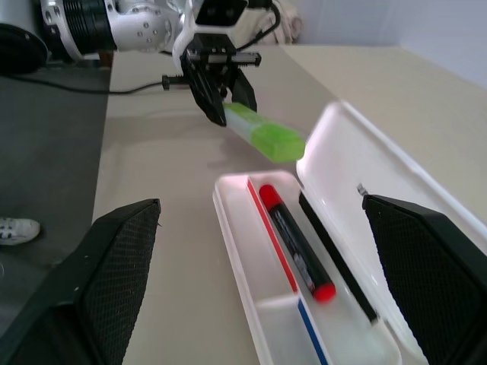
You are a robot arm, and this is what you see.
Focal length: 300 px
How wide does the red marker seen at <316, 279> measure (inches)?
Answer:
0.6 in.
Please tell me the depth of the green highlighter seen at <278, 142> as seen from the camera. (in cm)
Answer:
22.7 cm.
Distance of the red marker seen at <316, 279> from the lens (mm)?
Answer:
221 mm.
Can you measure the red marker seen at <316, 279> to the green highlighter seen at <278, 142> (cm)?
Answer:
10.6 cm.
